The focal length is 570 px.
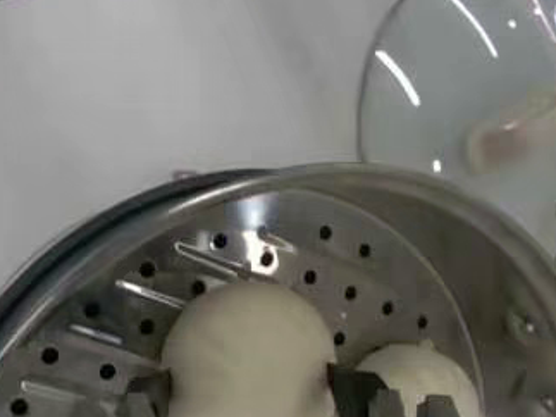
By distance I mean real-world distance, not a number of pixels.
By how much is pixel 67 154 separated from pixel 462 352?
26.6 cm

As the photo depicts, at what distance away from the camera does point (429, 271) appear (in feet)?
0.980

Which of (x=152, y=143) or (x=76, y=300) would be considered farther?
(x=152, y=143)

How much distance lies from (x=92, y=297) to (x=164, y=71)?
21.5 cm

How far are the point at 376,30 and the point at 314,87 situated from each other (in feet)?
0.241

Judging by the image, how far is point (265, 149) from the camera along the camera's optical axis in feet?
1.401

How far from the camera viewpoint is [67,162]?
36.4 cm

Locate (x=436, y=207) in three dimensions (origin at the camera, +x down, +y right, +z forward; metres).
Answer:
(0.000, 0.059, 0.220)

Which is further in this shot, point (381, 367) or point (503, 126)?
point (503, 126)

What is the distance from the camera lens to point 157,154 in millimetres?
391

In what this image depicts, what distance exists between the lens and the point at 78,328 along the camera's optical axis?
219 millimetres

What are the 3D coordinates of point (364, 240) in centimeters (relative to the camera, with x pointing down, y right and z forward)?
(1.6, 4.1, 28.1)

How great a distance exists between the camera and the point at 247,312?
0.758 feet

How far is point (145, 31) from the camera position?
0.388 metres

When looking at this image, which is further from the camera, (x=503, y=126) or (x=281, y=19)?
(x=503, y=126)

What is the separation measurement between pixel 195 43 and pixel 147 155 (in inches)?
3.38

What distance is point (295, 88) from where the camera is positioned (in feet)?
1.436
